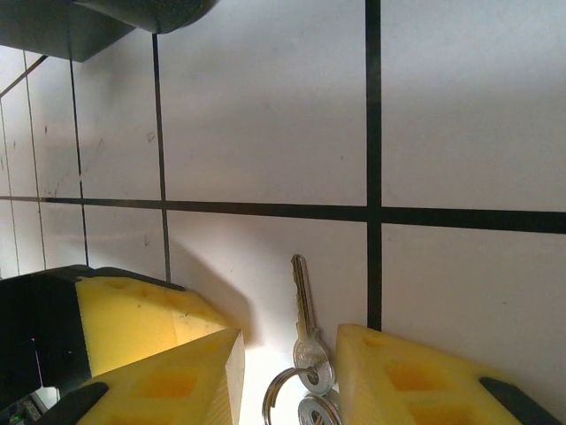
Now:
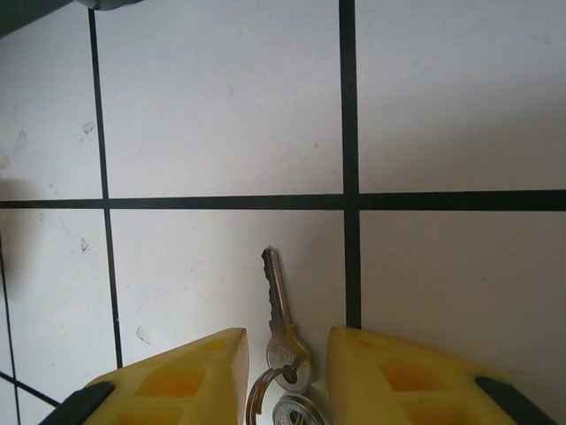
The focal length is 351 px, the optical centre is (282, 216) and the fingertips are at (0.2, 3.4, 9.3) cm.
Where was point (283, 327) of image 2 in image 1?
[307, 329]
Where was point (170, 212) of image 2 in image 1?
[216, 215]
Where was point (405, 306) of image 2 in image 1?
[422, 317]
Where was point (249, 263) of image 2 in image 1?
[282, 267]
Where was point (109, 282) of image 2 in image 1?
[165, 276]
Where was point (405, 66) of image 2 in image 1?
[428, 81]
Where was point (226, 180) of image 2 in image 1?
[263, 188]
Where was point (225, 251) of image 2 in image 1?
[262, 254]
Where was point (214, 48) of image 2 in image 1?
[252, 65]
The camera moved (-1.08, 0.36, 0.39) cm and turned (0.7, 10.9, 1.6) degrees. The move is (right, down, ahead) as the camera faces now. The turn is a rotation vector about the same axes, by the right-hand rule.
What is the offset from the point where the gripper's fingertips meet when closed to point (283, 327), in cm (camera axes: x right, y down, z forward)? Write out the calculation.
Match in image 1: (307, 329)
Lens distortion: small
Corrected for the turn = (307, 329) rotated by (-0.7, -10.9, -1.6) degrees = (243, 334)
Parallax in x = 243 − 283 = -40 px
Pixels from centre = 243 − 282 = -39 px
Depth = (focal length × move right − pixels from centre × move ahead) ÷ parallax = (351 × (-1.08) − (-39) × 0.39) ÷ (-40) = (-379.08 − (-15.21)) ÷ (-40) = -363.87 ÷ (-40) = 9.1 cm
Right of the camera = (x − centre x) × depth ÷ focal length = (283 − 282) × 9.1 ÷ 351 = 0.0 cm
Down from the camera = (y − centre y) × depth ÷ focal length = (327 − 216) × 9.1 ÷ 351 = 2.9 cm
Offset = (right, down, depth) − fingertips = (0.0, 2.9, 9.1) − (0.2, 3.4, 9.3) = (-0.2, -0.5, -0.2) cm
Between the fingers? yes
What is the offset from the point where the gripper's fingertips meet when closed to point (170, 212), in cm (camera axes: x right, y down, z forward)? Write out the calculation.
Match in image 1: (216, 215)
Lens distortion: small
Corrected for the turn = (216, 215) rotated by (-0.7, -10.9, -1.6) degrees = (143, 222)
Parallax in x = 143 − 170 = -27 px
Pixels from centre = 143 − 282 = -139 px
Depth = (focal length × move right − pixels from centre × move ahead) ÷ parallax = (351 × (-1.08) − (-139) × 0.39) ÷ (-27) = (-379.08 − (-54.21)) ÷ (-27) = -324.87 ÷ (-27) = 12.0 cm
Right of the camera = (x − centre x) × depth ÷ focal length = (170 − 282) × 12.0 ÷ 351 = -3.8 cm
Down from the camera = (y − centre y) × depth ÷ focal length = (212 − 216) × 12.0 ÷ 351 = -0.1 cm
Offset = (right, down, depth) − fingertips = (-3.8, -0.1, 12.0) − (0.2, 3.4, 9.3) = (-4.0, -3.5, 2.7) cm
Between the fingers? no
